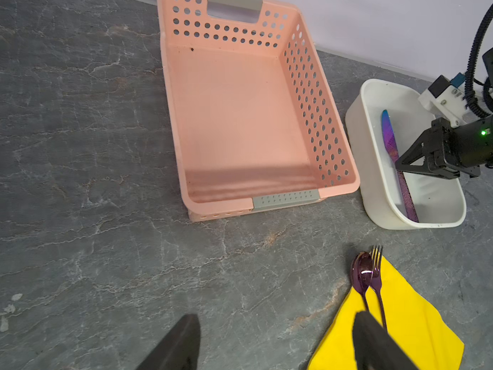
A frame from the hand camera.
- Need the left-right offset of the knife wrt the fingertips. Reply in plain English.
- 22.4 centimetres right, more or less.
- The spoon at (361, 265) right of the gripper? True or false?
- true
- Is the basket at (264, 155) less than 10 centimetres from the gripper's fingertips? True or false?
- false
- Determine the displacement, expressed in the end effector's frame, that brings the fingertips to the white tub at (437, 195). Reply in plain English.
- Move 29.5 centimetres right, 10.8 centimetres down and 31.1 centimetres forward.
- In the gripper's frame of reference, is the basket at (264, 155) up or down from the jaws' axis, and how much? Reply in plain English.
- For the arm to point straight at the basket at (264, 155), its up/down shift in gripper coordinates is 2.9 centimetres down.
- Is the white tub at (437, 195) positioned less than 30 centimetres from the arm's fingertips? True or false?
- false
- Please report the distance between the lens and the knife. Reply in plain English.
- Somewhere near 45.6 centimetres.
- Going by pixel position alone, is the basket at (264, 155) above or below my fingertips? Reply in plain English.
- In the photo, the basket at (264, 155) is above the fingertips.
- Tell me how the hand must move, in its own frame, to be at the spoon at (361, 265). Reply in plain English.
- Using the gripper's own axes, the move from the fingertips to the spoon at (361, 265) is 12.6 centimetres right, 14.6 centimetres down and 19.1 centimetres forward.
